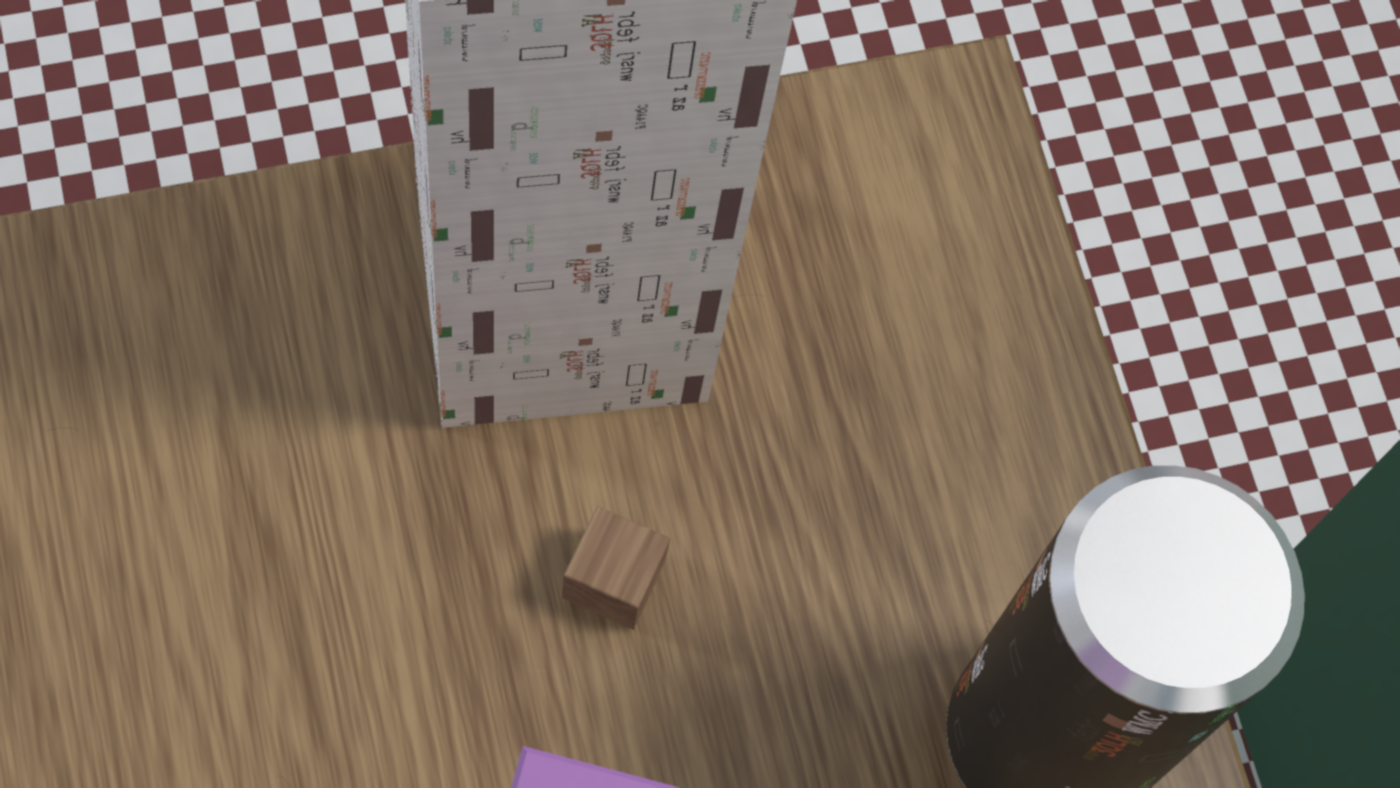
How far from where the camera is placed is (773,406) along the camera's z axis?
0.657m

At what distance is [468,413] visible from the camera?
63.9 cm

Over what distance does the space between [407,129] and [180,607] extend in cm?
108.1

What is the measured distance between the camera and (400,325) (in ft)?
2.155

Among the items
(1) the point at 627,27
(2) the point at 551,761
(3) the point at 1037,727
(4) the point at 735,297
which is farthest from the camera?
(4) the point at 735,297

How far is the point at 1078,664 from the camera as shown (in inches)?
19.82

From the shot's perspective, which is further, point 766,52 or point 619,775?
point 766,52

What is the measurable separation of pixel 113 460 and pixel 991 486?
0.229 metres

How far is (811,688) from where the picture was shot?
629 mm

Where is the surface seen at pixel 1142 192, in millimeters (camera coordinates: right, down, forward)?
(305, -139, 1704)

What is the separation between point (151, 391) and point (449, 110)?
0.633ft

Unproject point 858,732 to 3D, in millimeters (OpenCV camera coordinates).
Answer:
(40, 86, 626)

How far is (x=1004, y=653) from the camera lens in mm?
552

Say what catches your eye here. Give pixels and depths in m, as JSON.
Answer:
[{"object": "can", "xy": [1129, 637], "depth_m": 0.499}]

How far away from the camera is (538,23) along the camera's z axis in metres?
0.458

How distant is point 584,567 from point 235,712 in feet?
0.308

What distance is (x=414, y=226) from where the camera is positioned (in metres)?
0.668

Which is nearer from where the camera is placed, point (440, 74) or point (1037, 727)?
point (440, 74)
